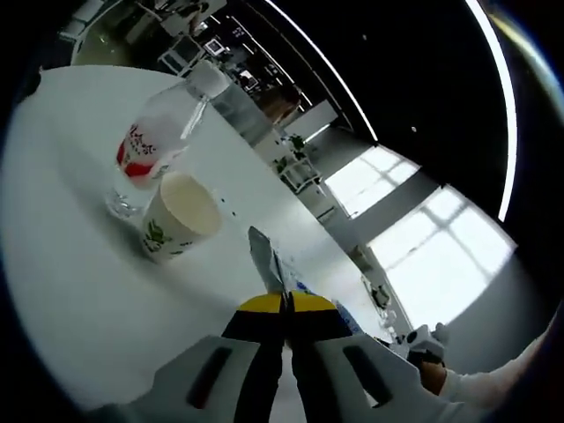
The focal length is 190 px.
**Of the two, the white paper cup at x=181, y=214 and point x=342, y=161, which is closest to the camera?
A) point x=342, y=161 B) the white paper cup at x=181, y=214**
B

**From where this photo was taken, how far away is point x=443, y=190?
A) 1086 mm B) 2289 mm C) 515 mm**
B

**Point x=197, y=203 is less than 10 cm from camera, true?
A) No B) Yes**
A

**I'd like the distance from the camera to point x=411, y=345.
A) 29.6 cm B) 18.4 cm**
B

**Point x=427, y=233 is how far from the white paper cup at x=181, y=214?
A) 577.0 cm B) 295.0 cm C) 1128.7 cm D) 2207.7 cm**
B

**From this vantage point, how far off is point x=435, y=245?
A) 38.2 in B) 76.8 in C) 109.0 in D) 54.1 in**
B

